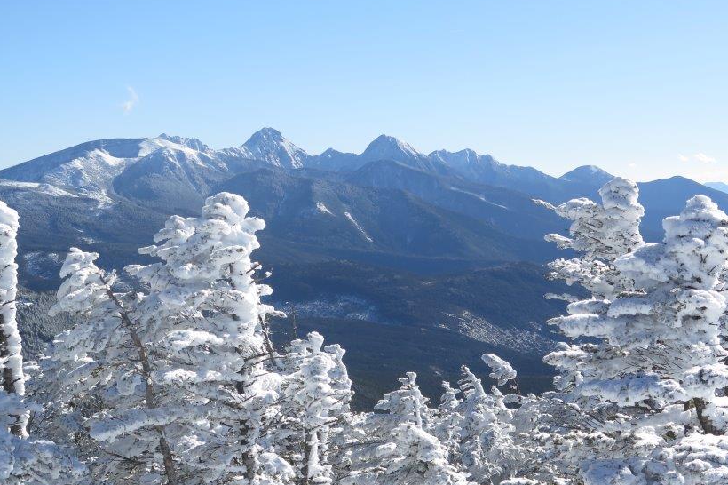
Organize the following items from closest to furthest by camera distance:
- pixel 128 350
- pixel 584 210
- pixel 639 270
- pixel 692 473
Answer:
pixel 692 473
pixel 639 270
pixel 128 350
pixel 584 210

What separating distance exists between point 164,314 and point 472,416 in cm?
2745

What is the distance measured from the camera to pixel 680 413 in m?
11.9

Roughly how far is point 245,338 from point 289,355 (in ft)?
7.34

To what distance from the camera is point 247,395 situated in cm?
1598

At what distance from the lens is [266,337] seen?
18.5 meters

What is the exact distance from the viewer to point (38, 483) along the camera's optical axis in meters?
12.5

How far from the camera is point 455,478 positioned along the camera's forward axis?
1911 cm

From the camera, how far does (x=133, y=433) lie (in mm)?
16020

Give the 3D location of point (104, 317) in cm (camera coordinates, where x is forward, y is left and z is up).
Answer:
(1521, 682, -198)

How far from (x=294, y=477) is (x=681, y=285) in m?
12.7

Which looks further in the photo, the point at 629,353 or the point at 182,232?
the point at 182,232

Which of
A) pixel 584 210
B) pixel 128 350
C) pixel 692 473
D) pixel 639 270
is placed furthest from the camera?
pixel 584 210

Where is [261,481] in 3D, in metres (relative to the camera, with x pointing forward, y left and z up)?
(17.11, 3.08, -7.19)

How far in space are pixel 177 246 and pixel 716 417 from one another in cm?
1398

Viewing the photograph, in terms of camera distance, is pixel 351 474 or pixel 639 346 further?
pixel 351 474

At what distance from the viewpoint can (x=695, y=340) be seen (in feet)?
37.1

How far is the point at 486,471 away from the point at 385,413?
15422mm

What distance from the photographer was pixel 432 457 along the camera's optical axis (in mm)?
18240

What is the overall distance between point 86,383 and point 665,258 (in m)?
15.1

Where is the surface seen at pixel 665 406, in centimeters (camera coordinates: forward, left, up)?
(1257, -693, -377)

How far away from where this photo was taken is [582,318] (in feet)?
39.6

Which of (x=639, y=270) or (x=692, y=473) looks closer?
(x=692, y=473)
